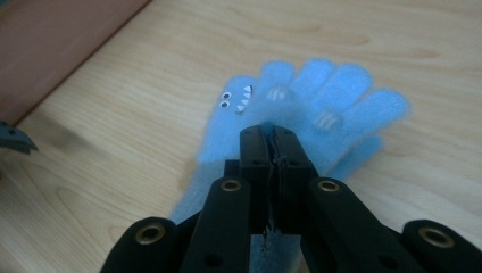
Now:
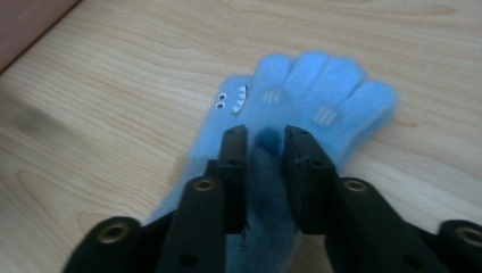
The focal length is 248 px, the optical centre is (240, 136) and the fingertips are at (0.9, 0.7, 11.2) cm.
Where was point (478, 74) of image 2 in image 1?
[456, 111]
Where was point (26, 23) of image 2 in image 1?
[66, 58]
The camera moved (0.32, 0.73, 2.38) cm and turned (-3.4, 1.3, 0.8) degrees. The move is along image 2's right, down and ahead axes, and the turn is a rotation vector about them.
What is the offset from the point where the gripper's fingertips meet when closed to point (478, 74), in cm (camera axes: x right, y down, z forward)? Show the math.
Same point in image 1: (456, 111)
Lens distortion: small
With the camera's turn undone = (456, 111) rotated by (3.4, -1.3, -0.8) degrees = (448, 94)
Parallax in x = 448 − 478 = -30 px
Pixels from centre = 448 − 240 = 208 px
Depth = (focal length × move right − pixels from centre × move ahead) / parallax = (248 × 0.32 − 208 × 2.38) / (-30) = (79.36 − 495.04) / (-30) = -415.68 / (-30) = 13.9 cm
Right of the camera = (x − centre x) × depth / focal length = (478 − 240) × 13.9 / 248 = 13.3 cm
Down from the camera = (y − centre y) × depth / focal length = (74 − 136) × 13.9 / 248 = -3.5 cm
Offset = (right, down, depth) − fingertips = (13.3, -3.5, 13.9) − (0.9, 0.7, 11.2) = (12.4, -4.2, 2.7) cm
Between the fingers? no
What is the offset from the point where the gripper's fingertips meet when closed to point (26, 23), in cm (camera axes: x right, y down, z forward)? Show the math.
Same point in image 1: (66, 58)
Lens distortion: small
With the camera's turn undone = (66, 58) rotated by (3.4, -1.3, -0.8) degrees = (52, 43)
Parallax in x = 52 − 26 = 26 px
Pixels from centre = 52 − 240 = -188 px
Depth = (focal length × move right − pixels from centre × move ahead) / parallax = (248 × 0.32 − (-188) × 2.38) / 26 = (79.36 − (-447.44)) / 26 = 526.8 / 26 = 20.3 cm
Right of the camera ≈ -17.7 cm
Down from the camera ≈ -9.3 cm
Offset = (right, down, depth) − fingertips = (-17.7, -9.3, 20.3) − (0.9, 0.7, 11.2) = (-18.6, -10.0, 9.1) cm
Between the fingers? no
